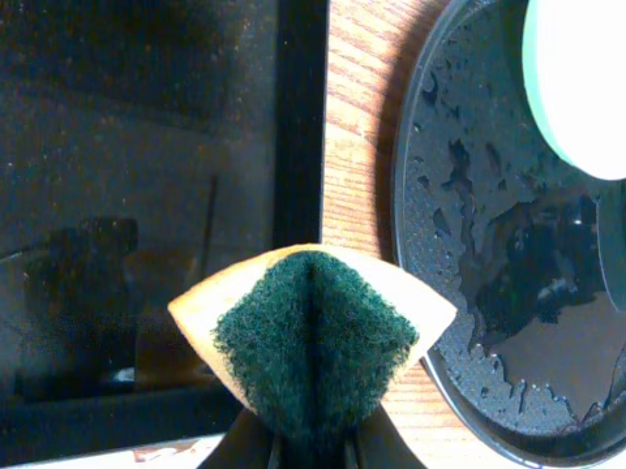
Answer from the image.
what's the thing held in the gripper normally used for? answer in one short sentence it's normally used for scrubbing and washing dishes.
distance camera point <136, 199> Approximately 7.1in
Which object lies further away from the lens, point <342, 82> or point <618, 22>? Point <618, 22>
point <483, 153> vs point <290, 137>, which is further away Point <483, 153>
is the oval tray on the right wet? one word yes
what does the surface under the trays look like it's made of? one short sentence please it looks like it's made of wood.
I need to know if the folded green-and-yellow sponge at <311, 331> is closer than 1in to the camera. No
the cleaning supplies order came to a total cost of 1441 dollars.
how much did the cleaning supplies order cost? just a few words 1441 dollars
